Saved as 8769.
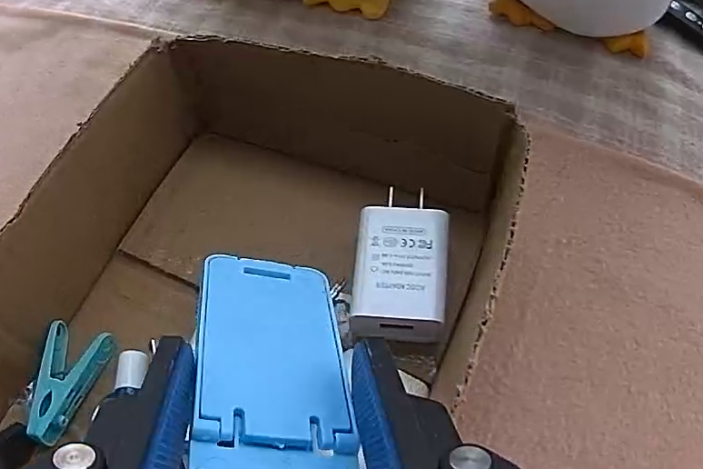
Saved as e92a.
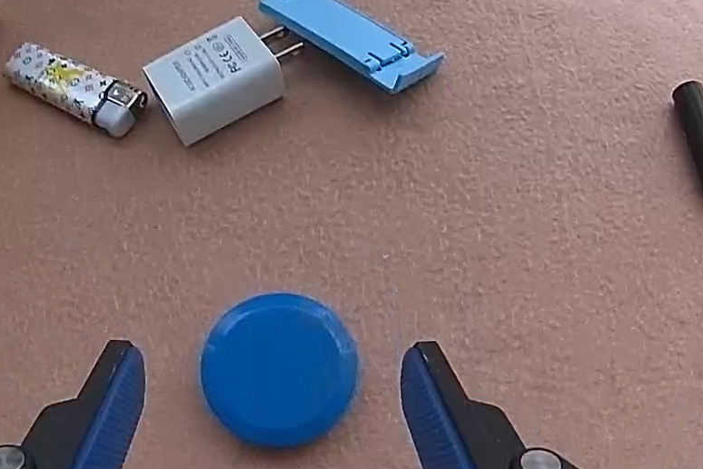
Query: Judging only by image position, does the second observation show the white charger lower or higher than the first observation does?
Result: Higher.
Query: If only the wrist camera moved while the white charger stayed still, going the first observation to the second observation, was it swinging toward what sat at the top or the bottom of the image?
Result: The bottom.
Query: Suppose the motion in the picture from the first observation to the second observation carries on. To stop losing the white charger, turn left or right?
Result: Left.
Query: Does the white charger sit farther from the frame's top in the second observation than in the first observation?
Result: No.
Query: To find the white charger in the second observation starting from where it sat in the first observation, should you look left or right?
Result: Left.
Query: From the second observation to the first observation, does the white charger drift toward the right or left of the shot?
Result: Right.
